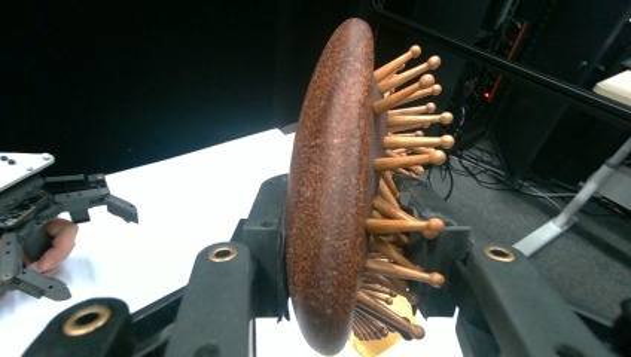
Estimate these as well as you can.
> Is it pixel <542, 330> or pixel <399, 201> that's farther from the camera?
pixel <399, 201>
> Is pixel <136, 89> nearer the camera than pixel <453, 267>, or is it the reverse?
pixel <453, 267>
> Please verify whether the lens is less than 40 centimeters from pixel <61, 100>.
nope
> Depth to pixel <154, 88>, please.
99 centimeters
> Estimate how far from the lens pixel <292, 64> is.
135 centimeters
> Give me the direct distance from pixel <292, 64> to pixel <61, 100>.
81 centimeters
